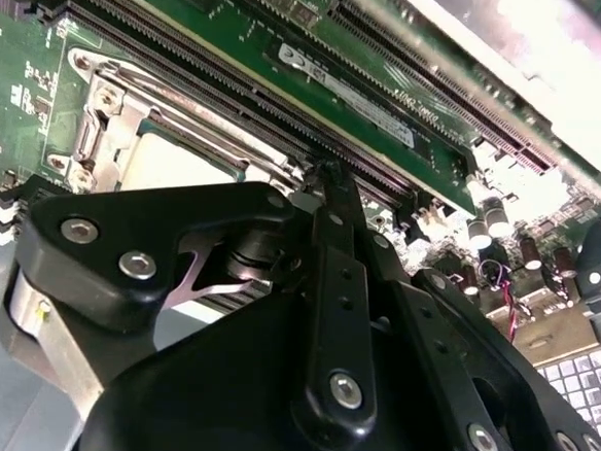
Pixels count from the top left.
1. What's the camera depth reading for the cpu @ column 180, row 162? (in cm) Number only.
15.5
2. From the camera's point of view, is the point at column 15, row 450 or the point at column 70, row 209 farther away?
point at column 15, row 450
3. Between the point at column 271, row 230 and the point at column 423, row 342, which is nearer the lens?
point at column 423, row 342
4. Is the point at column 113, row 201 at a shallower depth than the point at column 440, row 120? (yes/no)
Yes
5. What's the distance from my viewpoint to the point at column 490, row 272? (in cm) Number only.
16.9
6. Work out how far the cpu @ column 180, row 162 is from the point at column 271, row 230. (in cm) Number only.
6.3
